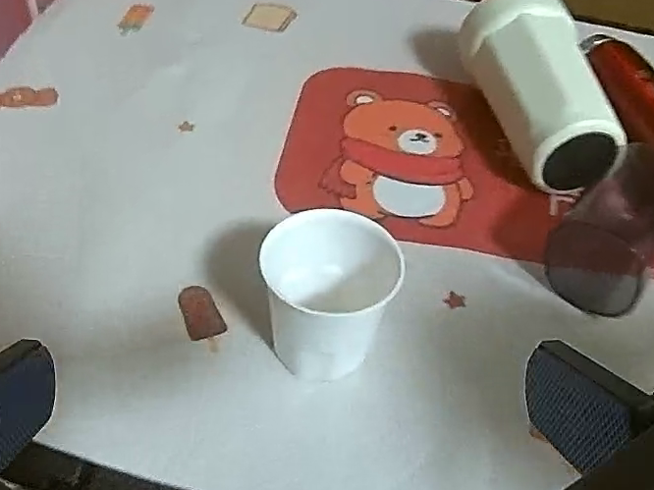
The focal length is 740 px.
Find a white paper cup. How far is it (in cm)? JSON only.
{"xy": [329, 268], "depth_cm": 36.8}
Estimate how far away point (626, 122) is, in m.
0.47
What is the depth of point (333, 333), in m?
0.32
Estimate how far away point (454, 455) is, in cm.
32.7
